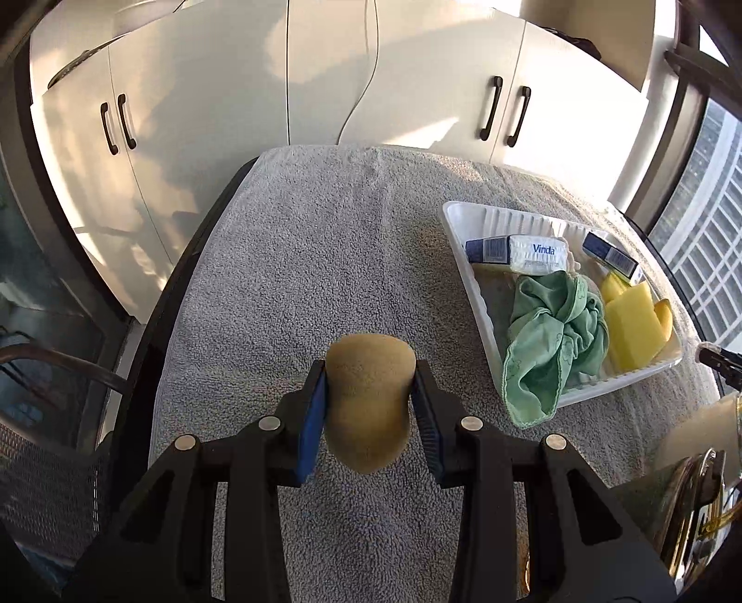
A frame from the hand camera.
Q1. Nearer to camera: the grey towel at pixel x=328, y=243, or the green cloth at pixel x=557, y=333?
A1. Going with the green cloth.

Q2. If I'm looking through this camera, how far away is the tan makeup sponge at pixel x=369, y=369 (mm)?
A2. It's about 104mm away.

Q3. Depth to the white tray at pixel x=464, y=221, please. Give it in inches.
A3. The depth is 10in.

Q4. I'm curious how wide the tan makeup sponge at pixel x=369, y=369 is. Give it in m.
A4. About 0.03m.

